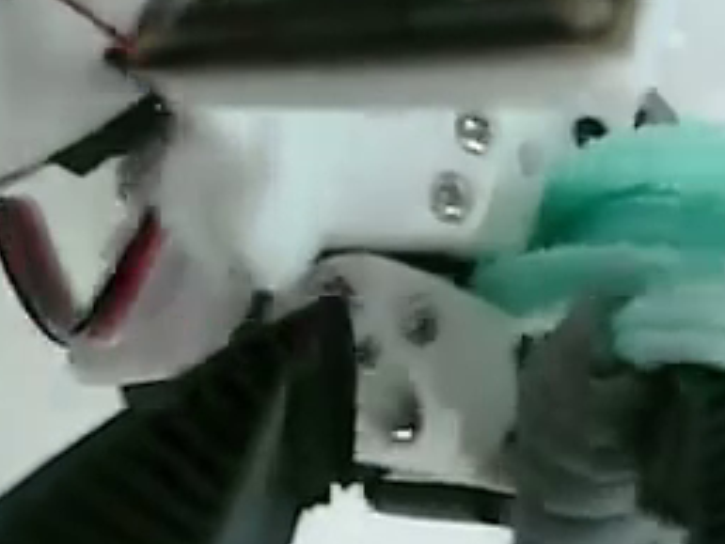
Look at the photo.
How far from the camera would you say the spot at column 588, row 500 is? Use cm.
14.1
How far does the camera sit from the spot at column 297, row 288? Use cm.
14.9
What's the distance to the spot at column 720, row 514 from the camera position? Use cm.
10.8
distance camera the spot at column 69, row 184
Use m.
0.315
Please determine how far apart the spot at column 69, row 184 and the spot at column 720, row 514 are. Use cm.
23.4
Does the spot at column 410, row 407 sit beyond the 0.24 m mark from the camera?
nope
